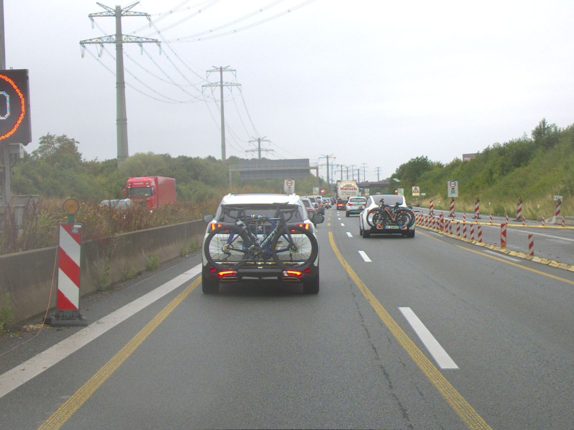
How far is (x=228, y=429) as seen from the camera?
803 centimetres

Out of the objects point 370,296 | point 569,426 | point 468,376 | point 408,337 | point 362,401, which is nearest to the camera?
point 569,426

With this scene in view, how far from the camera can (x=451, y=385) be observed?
10.1 m

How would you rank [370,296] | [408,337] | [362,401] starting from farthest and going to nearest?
[370,296] > [408,337] > [362,401]

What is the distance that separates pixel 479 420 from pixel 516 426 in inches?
11.5

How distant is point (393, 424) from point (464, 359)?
3.44 metres

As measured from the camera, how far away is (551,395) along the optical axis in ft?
31.2

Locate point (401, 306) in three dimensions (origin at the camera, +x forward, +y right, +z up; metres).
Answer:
(17.10, 1.60, -1.26)

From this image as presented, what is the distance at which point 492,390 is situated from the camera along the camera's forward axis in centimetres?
970

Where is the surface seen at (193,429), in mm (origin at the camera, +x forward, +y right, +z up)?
(8100, -617, -1405)

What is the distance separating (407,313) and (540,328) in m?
2.19

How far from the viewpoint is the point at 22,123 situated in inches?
733

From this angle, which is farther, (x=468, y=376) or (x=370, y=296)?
(x=370, y=296)

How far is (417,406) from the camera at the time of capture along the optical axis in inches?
353

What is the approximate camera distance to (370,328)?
558 inches

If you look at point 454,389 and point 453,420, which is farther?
point 454,389

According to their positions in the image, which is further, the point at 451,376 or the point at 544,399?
the point at 451,376

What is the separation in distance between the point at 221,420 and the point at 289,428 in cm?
53

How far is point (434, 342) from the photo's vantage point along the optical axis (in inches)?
506

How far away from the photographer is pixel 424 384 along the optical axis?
10081 mm

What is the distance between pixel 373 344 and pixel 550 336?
7.43ft

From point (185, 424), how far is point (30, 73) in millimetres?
11343

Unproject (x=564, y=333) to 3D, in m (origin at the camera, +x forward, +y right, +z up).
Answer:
(13.78, 3.11, -1.32)
